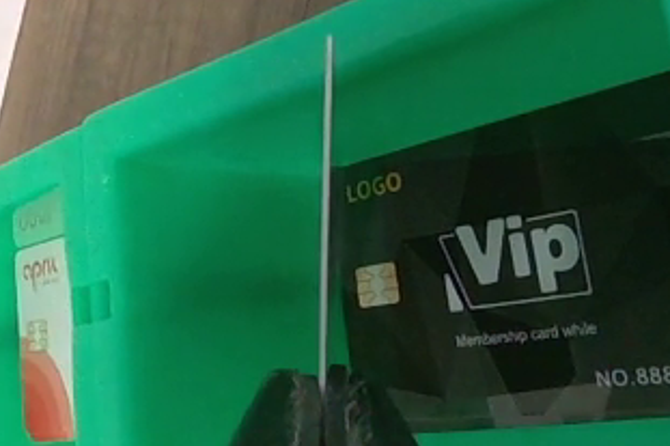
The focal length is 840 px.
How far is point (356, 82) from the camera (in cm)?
12.4
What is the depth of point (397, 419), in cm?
8.0
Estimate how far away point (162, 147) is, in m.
0.148
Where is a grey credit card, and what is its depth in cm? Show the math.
Location: (533, 268)
Edge pixels: (499, 120), (559, 420)
Apparent size = sqrt((559 - 499)^2 + (420 - 120)^2) = 306 px
Physical size ≈ 5.5 cm
Distance = focal length * physical size / apparent size = 840 * 5.5 / 306 = 15.1 cm
